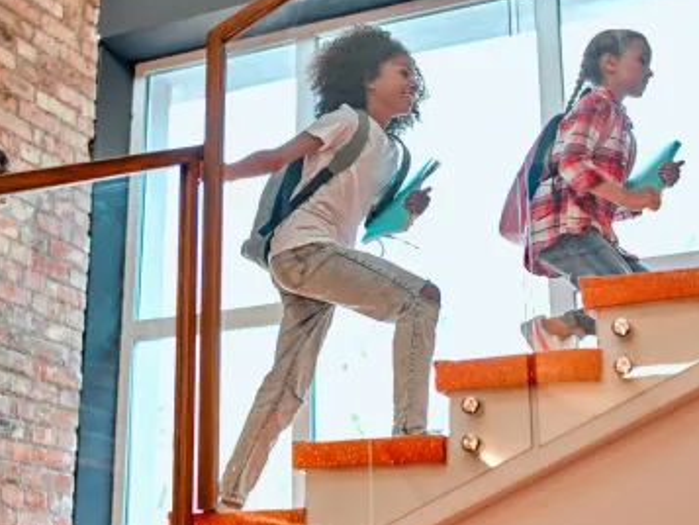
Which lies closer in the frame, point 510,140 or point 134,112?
point 510,140

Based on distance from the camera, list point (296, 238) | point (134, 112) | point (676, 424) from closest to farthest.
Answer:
point (676, 424) → point (296, 238) → point (134, 112)

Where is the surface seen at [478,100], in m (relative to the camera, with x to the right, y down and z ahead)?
(0.24, -0.31, 2.68)

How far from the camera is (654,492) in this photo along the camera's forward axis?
92.9 inches

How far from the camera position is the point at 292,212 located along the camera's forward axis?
9.37 feet

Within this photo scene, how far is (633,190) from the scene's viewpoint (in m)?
2.58

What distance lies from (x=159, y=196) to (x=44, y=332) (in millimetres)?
358

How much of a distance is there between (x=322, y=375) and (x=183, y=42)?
3422mm

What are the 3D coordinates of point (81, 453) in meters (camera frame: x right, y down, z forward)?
(-0.52, 0.37, 2.72)

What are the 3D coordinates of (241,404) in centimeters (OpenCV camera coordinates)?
(-21, 28, 278)

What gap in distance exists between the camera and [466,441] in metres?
2.52

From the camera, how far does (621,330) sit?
2462 mm

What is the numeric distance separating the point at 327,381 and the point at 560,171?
596 millimetres

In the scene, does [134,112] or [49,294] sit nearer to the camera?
[49,294]

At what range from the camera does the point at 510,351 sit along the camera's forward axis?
253cm

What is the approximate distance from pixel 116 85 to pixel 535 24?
3527 millimetres

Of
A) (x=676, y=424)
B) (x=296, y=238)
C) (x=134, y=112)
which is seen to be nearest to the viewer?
(x=676, y=424)

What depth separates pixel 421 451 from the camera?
99.8 inches

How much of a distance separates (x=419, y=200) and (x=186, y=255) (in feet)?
1.61

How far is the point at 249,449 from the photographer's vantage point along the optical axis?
2759mm

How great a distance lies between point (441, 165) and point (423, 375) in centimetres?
41

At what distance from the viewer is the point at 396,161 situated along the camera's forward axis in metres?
2.78
